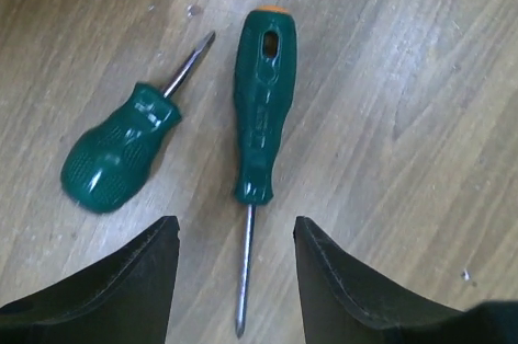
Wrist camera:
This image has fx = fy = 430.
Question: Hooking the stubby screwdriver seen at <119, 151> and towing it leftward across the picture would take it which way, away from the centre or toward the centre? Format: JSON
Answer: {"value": "away from the centre"}

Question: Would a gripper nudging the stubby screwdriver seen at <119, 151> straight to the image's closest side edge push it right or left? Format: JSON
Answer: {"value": "left"}

